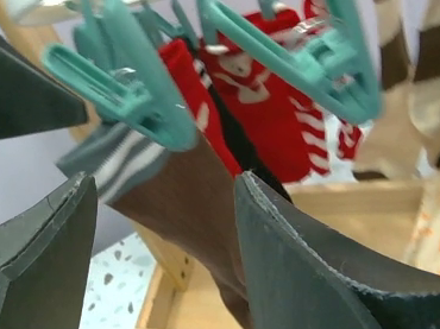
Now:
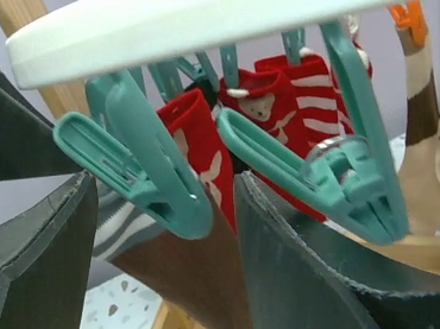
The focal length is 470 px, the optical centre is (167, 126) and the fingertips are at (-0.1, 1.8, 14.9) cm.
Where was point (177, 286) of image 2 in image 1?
[175, 224]
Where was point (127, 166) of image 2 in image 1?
[116, 93]
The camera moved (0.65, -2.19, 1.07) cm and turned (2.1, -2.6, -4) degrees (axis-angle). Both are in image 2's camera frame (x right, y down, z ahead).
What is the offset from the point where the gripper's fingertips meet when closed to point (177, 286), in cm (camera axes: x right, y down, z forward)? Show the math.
In image 1: (175, 224)
Lens distortion: small
With the camera's turn undone = (175, 224) rotated by (-2.1, 2.6, 4) degrees = (189, 243)
Disparity in y = 243 − 286 = -43 px
Pixels from centre = 243 − 126 = 117 px
Depth = (focal length × move down − pixels from centre × move ahead) ÷ disparity = (470 × (-2.19) − 117 × 1.07) ÷ (-43) = (-1029.3 − 125.19) ÷ (-43) = -1154.49 ÷ (-43) = 26.8 cm
Right of the camera = (x − centre x) × depth ÷ focal length = (177 − 167) × 26.8 ÷ 470 = 0.6 cm
Down from the camera = (y − centre y) × depth ÷ focal length = (286 − 126) × 26.8 ÷ 470 = 9.1 cm
From the fingertips = (right, down, depth) − fingertips = (0.6, 9.1, 26.8) − (-0.1, 1.8, 14.9) = (0.7, 7.3, 11.9) cm
Would the fingertips close on that exact spot? no
